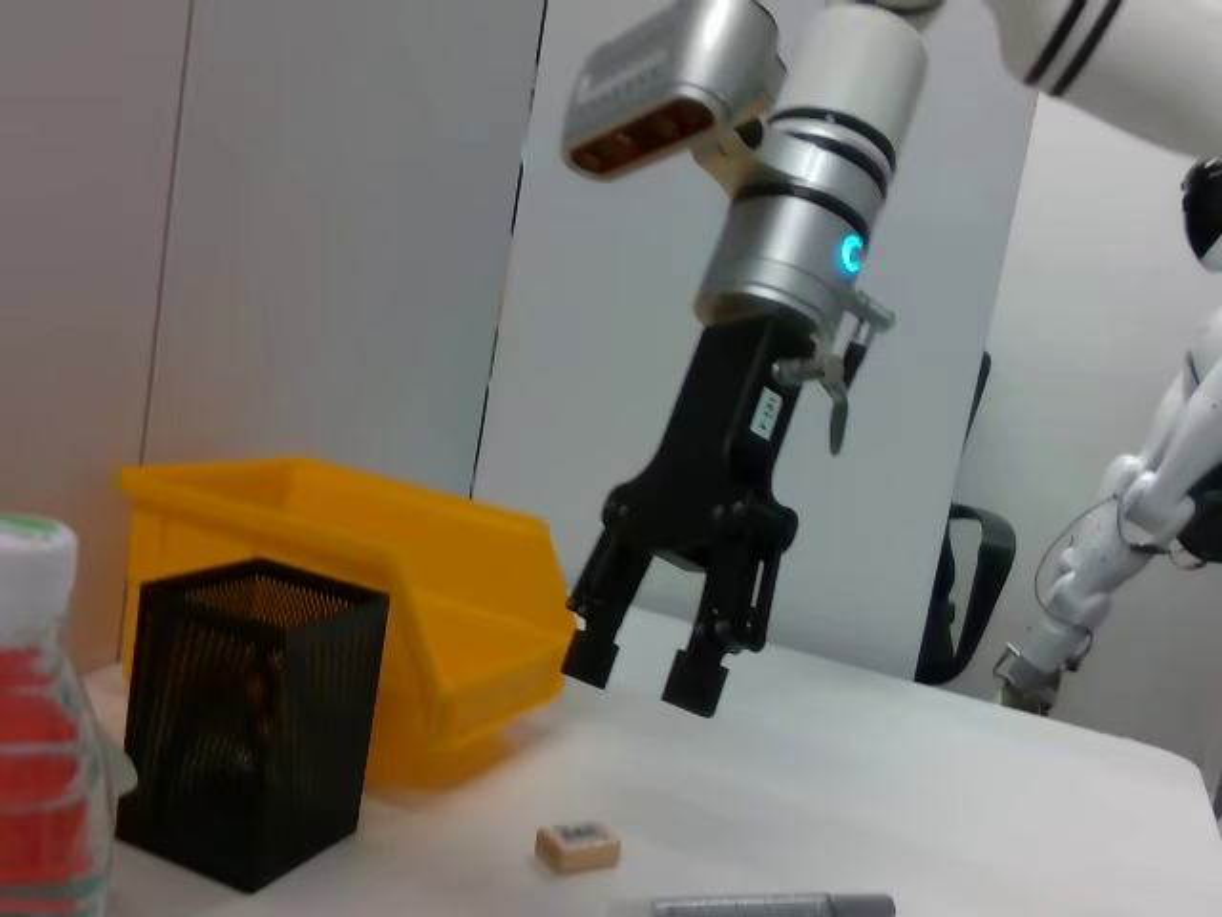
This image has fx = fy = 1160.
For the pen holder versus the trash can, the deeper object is the trash can.
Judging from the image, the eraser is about 39 mm long.
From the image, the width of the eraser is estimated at 21 mm.
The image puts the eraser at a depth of 513 mm.
